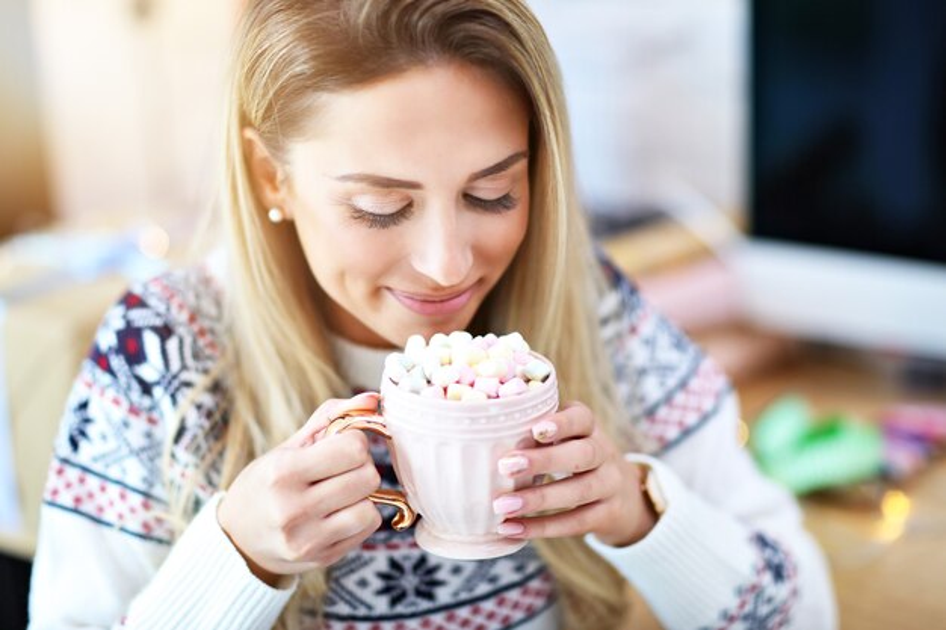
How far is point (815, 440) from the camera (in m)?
1.63
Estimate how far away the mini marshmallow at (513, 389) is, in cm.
85.2
